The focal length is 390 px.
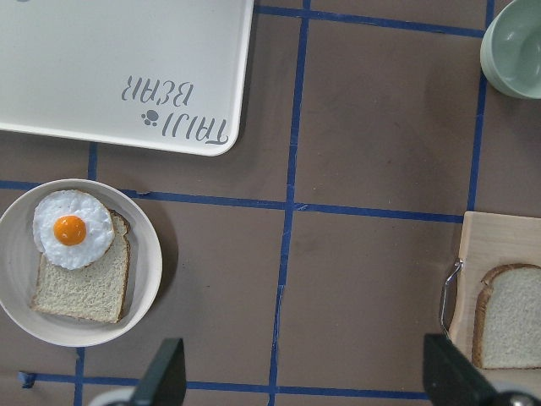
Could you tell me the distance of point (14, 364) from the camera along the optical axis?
48.2 centimetres

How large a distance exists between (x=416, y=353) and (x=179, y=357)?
0.455 meters

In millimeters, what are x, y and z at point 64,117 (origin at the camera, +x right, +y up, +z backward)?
(-248, 103, -469)

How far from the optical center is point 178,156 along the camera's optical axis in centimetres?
48.0

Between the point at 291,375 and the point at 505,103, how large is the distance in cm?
44.1

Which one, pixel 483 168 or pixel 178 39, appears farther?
pixel 483 168

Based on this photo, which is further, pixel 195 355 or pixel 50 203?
pixel 195 355

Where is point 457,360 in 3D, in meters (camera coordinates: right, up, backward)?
(0.058, -0.049, -0.122)

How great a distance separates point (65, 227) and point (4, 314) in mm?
149

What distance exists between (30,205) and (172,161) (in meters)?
0.170

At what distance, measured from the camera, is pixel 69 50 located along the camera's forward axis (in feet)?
1.525

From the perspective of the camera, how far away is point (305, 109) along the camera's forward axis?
0.486 meters

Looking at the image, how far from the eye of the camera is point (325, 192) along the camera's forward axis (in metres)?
0.493

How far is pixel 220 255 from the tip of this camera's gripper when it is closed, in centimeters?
33.8

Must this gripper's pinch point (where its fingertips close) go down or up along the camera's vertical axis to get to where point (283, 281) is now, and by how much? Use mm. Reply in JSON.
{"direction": "down", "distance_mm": 41}

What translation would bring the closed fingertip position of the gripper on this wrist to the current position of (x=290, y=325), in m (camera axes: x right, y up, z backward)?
(0.011, -0.098, -0.340)

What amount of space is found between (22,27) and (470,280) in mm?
627

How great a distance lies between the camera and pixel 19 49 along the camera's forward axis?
46.1cm

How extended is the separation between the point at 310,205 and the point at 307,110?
0.385 ft

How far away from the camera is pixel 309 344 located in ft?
1.650

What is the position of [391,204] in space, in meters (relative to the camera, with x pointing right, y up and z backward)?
(0.152, -0.002, -0.499)

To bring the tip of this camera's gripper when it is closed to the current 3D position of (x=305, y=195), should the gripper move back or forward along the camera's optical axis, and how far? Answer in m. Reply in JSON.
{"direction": "forward", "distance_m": 0.332}

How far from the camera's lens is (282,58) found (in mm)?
481

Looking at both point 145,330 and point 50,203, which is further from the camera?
point 145,330

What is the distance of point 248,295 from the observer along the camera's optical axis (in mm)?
495
